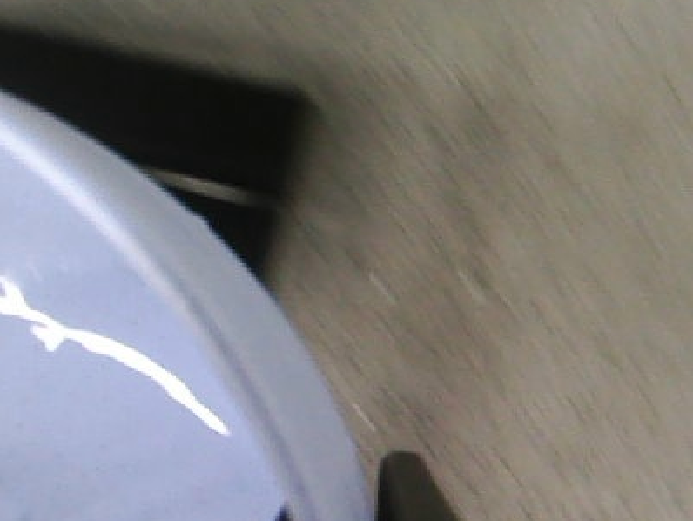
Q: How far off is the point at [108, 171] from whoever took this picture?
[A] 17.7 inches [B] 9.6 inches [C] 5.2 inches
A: C
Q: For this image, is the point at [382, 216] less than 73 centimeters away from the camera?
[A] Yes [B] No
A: A
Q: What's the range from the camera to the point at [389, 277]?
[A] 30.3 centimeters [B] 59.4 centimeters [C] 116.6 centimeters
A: A
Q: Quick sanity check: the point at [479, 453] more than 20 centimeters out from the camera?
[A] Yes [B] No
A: A
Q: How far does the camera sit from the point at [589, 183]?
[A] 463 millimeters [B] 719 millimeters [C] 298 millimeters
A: C
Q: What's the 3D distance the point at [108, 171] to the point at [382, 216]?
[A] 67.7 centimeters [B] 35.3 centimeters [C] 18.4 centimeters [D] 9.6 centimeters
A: C
